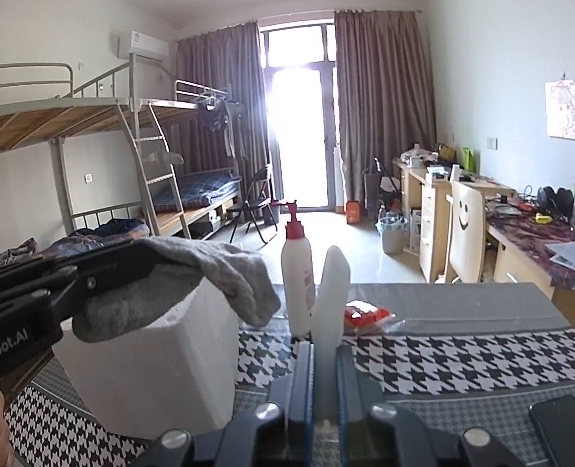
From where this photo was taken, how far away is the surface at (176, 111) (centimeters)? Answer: 267.2 centimeters
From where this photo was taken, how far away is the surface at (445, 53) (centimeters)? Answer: 249.3 centimeters
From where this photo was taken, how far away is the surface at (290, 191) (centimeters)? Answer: 409.8 centimeters
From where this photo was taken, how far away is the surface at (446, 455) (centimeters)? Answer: 5.1 centimeters
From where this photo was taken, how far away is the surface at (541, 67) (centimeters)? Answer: 100.4 centimeters
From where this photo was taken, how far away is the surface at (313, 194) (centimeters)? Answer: 404.6 centimeters
